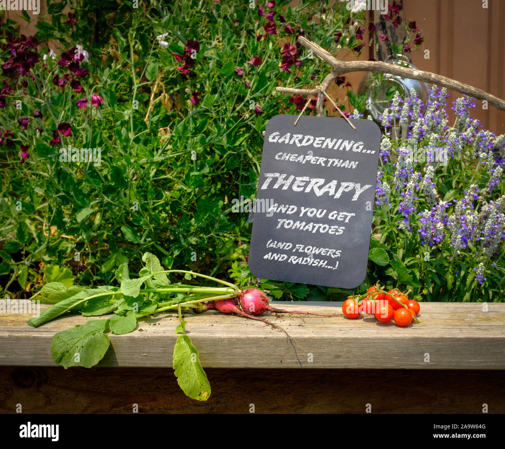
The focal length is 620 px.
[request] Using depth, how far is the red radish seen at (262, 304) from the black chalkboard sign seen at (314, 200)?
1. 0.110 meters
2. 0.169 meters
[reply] 2
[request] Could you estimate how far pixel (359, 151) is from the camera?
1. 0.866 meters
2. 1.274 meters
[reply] 1
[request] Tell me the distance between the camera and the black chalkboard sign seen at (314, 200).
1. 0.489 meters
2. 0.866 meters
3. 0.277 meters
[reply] 2
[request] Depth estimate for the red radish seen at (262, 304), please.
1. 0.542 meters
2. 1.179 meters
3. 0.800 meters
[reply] 3
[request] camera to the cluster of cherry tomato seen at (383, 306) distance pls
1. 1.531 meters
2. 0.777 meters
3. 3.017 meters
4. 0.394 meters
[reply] 2
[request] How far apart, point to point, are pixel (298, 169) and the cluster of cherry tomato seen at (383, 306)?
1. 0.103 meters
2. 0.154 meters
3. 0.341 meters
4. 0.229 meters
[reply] 4
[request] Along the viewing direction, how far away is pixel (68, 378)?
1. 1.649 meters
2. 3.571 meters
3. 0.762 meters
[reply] 3
